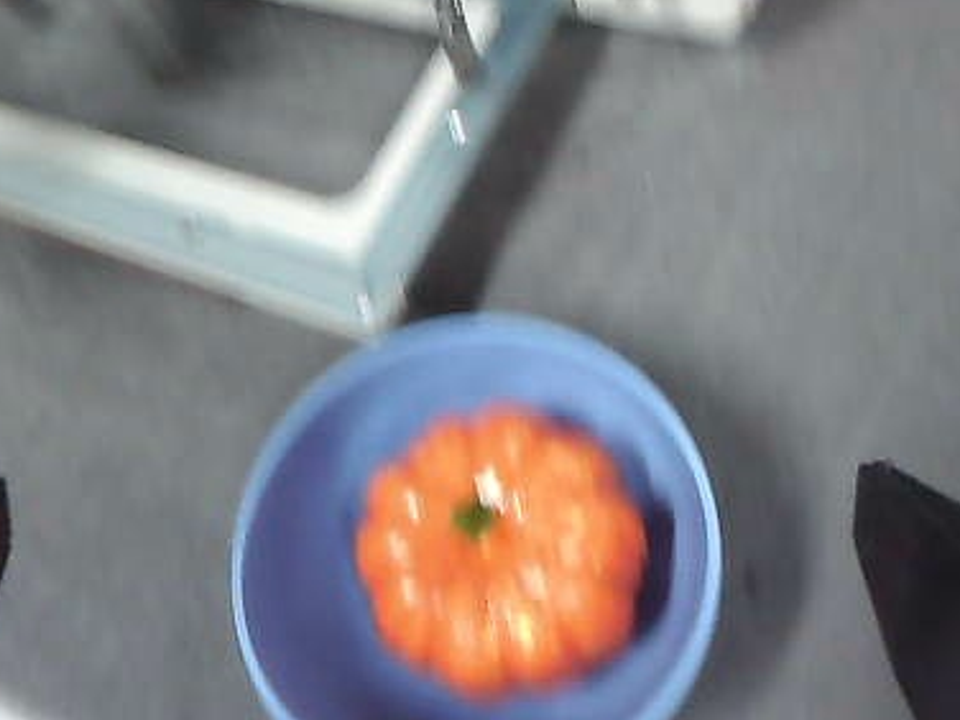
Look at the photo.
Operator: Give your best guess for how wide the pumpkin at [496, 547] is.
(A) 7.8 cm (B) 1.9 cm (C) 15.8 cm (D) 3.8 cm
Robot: A
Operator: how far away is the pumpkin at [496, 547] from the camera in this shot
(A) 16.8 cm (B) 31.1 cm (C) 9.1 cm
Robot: B
